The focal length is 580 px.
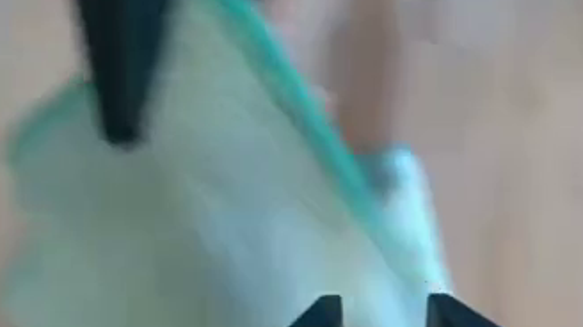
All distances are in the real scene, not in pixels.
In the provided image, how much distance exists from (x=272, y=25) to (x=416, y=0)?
9.7 cm

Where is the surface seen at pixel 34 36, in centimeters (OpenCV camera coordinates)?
(-16.2, -8.0, 38.7)

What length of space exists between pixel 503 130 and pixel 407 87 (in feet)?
0.213

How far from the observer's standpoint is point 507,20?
0.383 m

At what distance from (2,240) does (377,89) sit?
23.6cm

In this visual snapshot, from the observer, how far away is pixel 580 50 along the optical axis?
1.220ft

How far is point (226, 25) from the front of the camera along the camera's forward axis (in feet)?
0.404

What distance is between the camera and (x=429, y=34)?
0.379 meters

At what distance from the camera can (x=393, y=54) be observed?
1.228 ft

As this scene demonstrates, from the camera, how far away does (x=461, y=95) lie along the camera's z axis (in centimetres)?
36.1

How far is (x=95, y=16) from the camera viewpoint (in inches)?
4.46

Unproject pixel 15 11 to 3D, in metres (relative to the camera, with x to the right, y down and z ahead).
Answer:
(-0.178, -0.097, 0.395)

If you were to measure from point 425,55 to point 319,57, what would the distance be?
0.224 feet

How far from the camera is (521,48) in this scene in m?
0.374

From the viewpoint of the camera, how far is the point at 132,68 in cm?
11.5

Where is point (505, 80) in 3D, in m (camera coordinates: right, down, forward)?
(0.136, -0.052, 0.364)
